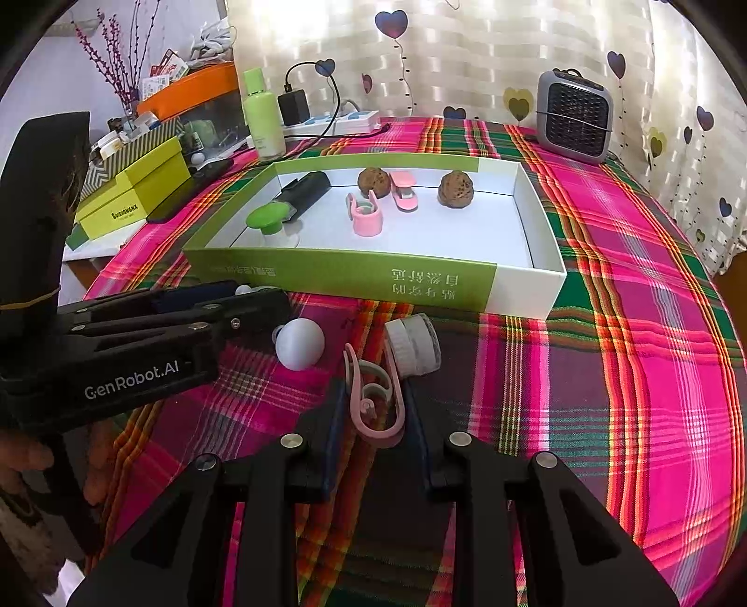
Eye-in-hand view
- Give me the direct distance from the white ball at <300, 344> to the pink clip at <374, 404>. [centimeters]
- It comes to 4.4 cm.
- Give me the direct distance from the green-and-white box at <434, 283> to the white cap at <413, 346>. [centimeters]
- It comes to 4.0 cm.
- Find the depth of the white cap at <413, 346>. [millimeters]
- That's 117 mm.
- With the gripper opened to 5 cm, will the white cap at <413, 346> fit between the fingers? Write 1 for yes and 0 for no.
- 1
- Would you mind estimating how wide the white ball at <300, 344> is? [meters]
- About 0.025 m.
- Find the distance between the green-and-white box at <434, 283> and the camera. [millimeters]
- It's about 141 mm away.
